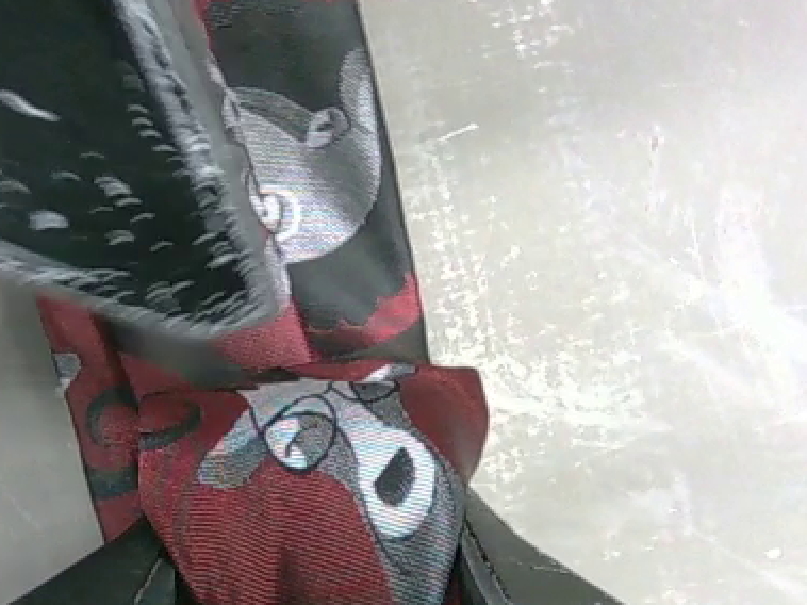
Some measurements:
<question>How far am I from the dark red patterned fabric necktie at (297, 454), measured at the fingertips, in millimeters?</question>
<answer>approximately 49 mm</answer>
